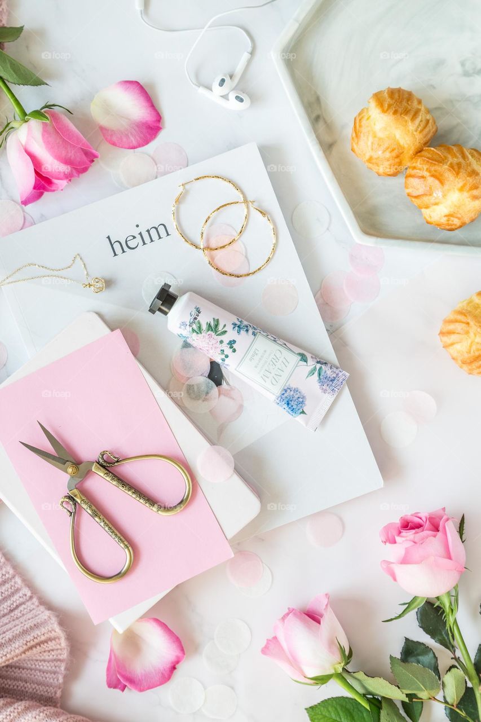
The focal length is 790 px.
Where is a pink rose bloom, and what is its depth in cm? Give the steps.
Location: (47, 155)
Opposite edges: (16, 182), (76, 129)
Apparent span = sqrt((76 - 16)^2 + (182 - 129)^2) = 80 px
Actual span: about 4.9 cm
Distance from the camera = focal length * actual span / apparent span = 790 * 4.9 / 80 = 48.4 cm
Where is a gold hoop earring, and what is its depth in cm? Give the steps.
Location: (208, 250)
Opposite edges: (207, 260), (270, 218)
Apparent span = sqrt((270 - 207)^2 + (260 - 218)^2) = 76 px
Actual span: about 4.8 cm
Distance from the camera = focal length * actual span / apparent span = 790 * 4.8 / 76 = 49.9 cm
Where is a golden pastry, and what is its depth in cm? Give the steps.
Location: (391, 131)
Opposite edges: (366, 164), (416, 97)
Apparent span = sqrt((416 - 366)^2 + (164 - 97)^2) = 84 px
Actual span: about 5.0 cm
Distance from the camera = focal length * actual span / apparent span = 790 * 5.0 / 84 = 47.0 cm
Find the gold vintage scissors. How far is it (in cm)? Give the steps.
Location: (89, 508)
Opposite edges: (20, 442), (169, 514)
Apparent span = sqrt((169 - 20)^2 + (514 - 442)^2) = 165 px
Actual span: about 10.0 cm
Distance from the camera = focal length * actual span / apparent span = 790 * 10.0 / 165 = 47.9 cm
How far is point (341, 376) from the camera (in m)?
0.491
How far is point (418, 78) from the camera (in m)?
0.490
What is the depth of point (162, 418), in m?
0.488
